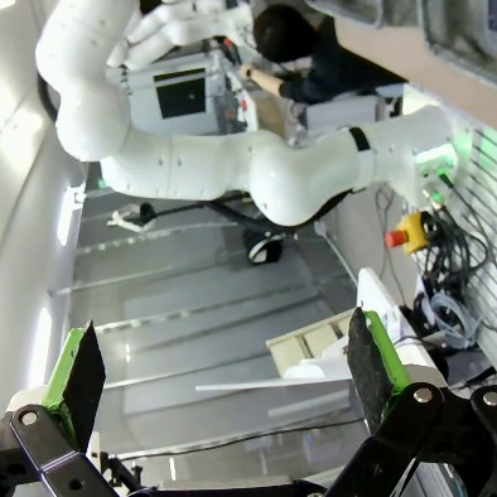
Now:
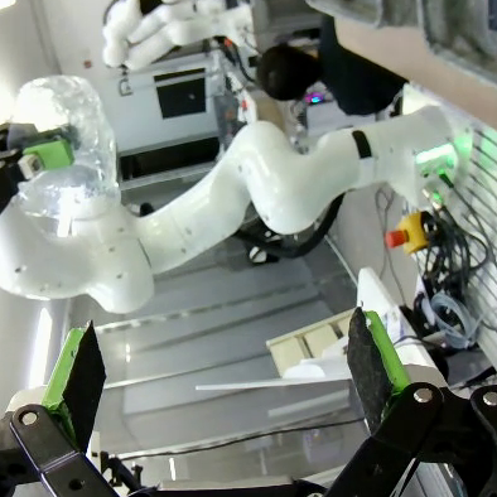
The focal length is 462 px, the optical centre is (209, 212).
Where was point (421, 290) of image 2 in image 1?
[421, 290]
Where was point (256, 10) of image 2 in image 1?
[256, 10]
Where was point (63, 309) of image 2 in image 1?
[63, 310]
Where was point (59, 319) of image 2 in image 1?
[59, 320]
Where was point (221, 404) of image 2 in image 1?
[221, 404]
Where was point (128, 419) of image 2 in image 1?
[128, 419]
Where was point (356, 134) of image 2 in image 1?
[355, 133]
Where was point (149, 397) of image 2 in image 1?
[149, 398]
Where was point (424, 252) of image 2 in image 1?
[424, 253]
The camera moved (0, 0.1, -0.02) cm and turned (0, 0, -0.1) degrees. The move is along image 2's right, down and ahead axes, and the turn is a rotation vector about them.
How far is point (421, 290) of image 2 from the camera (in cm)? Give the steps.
In image 1: (421, 290)
Lens distortion: too large to triangulate
Depth: about 97.8 cm
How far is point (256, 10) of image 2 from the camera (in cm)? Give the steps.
In image 1: (256, 10)
Lens distortion: too large to triangulate
Depth: about 200.4 cm
